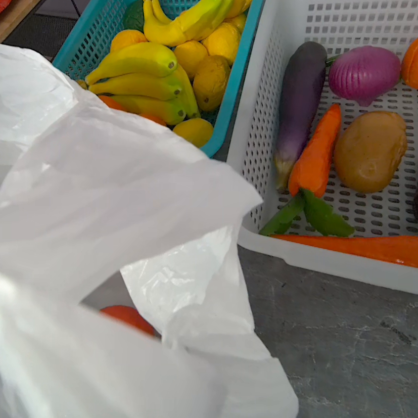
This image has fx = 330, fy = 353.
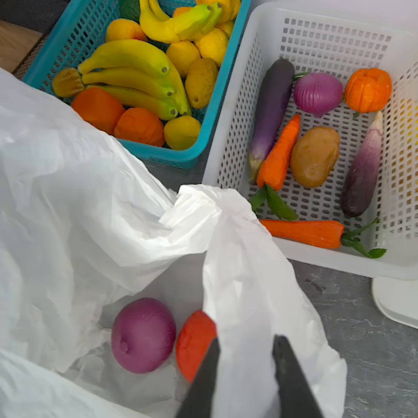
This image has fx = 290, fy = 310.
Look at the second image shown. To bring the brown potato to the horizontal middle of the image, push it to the left.
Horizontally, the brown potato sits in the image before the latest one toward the right.
